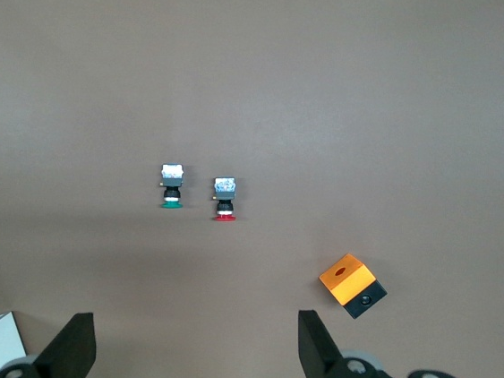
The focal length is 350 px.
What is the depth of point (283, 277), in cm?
64.8
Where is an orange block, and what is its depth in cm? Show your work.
Location: (347, 277)
Edges: (331, 291), (364, 264)
Apparent size = sqrt((364 - 331)^2 + (291 - 264)^2) = 43 px
Real size ≈ 7.0 cm
Depth = focal length * real size / apparent size = 350 * 7.0 / 43 = 57.0 cm
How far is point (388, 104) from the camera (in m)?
0.612
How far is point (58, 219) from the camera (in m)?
0.647
